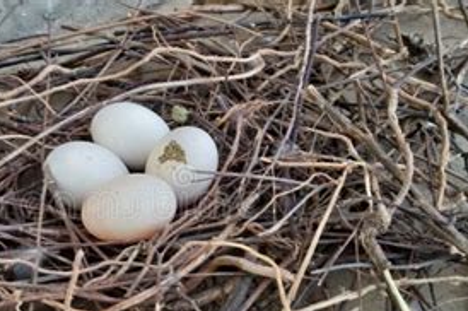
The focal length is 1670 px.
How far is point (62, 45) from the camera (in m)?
0.831
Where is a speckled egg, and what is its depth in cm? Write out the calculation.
Pixel: (185, 163)
Opposite edges: (183, 127), (187, 204)
Span in pixels = sqrt((187 - 183)^2 + (204 - 127)^2) = 77 px
Actual span ≈ 3.3 cm
Depth = focal length * actual span / span in pixels = 1670 * 3.3 / 77 = 71.6 cm
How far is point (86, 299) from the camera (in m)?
0.686
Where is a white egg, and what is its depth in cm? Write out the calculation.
Pixel: (128, 209)
Opposite edges: (82, 219), (175, 199)
Span in pixels = sqrt((175 - 82)^2 + (219 - 199)^2) = 95 px
Actual span ≈ 4.0 cm
Depth = focal length * actual span / span in pixels = 1670 * 4.0 / 95 = 70.3 cm
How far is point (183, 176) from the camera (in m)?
0.718
